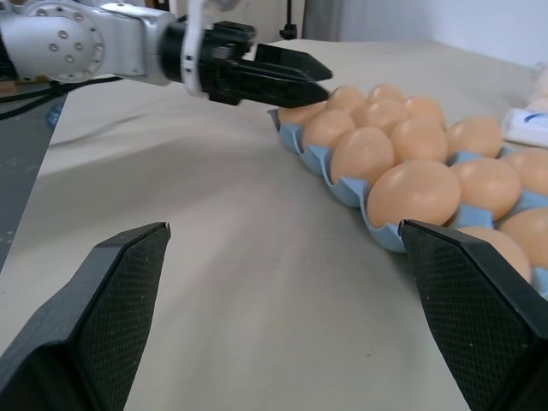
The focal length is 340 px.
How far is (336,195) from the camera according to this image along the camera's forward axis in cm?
23.7

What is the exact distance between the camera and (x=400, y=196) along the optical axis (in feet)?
0.614

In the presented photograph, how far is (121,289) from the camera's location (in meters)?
0.070

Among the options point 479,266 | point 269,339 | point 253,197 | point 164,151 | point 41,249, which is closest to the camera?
point 479,266

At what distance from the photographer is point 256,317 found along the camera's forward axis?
164 mm

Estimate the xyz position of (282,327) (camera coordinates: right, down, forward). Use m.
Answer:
(0.006, 0.058, 0.160)

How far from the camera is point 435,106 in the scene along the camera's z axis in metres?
0.291

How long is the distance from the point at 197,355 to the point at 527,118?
39.6 cm

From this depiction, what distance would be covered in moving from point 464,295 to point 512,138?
0.368 metres

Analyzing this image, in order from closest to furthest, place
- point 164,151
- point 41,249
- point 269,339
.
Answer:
point 269,339
point 41,249
point 164,151

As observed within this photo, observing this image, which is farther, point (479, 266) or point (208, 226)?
point (208, 226)

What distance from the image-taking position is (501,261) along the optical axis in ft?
0.231

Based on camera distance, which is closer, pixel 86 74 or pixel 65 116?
pixel 86 74

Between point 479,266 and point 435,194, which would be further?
point 435,194

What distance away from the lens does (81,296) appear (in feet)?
0.204

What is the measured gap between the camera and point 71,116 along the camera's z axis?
0.356 m

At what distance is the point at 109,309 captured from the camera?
0.065 m

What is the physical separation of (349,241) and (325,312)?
0.058 metres

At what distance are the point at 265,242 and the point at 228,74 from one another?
131 millimetres

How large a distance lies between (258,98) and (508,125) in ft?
0.927

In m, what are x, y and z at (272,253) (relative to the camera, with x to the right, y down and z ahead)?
(0.002, 0.029, 0.201)

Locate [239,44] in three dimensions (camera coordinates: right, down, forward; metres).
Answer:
(-0.023, -0.123, 0.258)

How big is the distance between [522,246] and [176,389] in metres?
0.176
